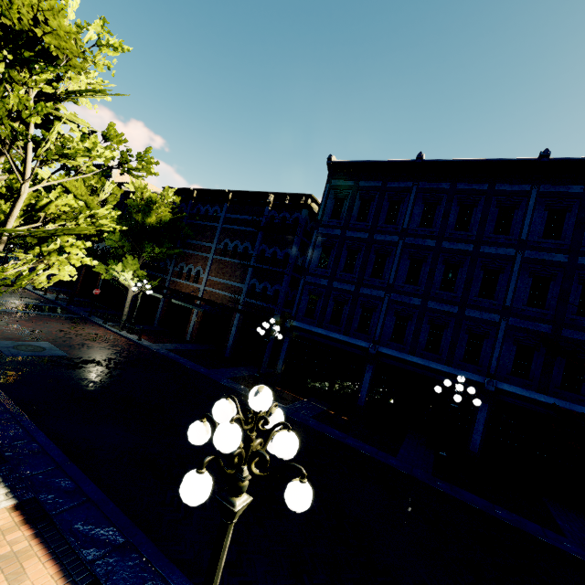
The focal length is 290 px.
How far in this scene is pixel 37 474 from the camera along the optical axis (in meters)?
5.82

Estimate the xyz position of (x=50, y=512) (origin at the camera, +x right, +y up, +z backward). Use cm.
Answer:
(-421, -383, -509)

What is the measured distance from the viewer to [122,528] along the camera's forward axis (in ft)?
16.9

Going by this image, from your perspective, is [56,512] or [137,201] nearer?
[56,512]

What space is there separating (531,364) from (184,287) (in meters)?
22.1

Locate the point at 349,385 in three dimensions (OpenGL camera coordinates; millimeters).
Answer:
(2997, -4867, -15344)

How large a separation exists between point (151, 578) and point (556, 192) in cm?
1788

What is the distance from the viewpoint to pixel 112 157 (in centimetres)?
921

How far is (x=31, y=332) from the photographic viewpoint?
14773 millimetres

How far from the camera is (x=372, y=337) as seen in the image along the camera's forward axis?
49.7 ft

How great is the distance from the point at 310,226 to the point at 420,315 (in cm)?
983

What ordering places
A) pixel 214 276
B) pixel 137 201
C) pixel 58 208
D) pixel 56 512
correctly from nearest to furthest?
pixel 56 512 < pixel 58 208 < pixel 137 201 < pixel 214 276

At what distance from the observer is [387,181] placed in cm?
1605

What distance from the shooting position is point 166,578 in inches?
177

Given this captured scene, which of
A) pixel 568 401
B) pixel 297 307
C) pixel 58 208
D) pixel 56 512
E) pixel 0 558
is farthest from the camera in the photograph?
pixel 297 307

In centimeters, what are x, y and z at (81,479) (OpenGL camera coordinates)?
(-432, -383, -599)

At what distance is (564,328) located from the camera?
38.4 feet

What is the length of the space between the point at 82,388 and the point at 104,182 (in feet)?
68.3

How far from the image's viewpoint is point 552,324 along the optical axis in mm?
11875

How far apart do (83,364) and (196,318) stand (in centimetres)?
1006

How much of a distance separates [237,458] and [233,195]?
73.2 feet

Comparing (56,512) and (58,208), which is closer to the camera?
(56,512)

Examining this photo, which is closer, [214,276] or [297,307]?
[297,307]
